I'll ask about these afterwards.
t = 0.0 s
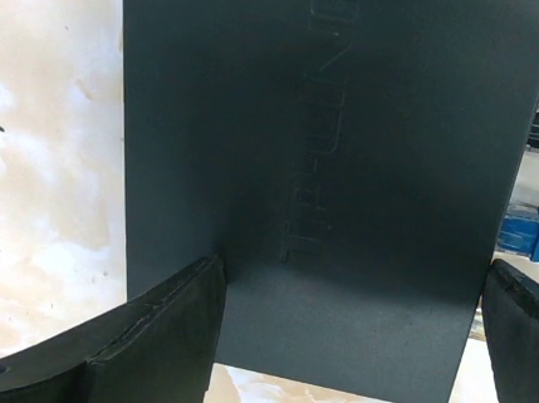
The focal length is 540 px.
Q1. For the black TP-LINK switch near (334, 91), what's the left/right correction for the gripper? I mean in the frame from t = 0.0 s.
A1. Left 0.003 m.

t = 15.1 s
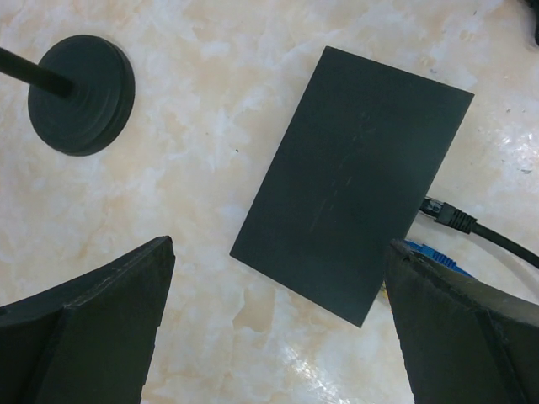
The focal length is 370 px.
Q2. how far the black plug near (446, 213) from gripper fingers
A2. Approximately 0.129 m.

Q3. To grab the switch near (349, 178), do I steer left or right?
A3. Right.

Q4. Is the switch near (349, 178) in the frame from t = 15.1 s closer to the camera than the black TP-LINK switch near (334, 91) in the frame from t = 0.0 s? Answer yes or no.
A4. No.

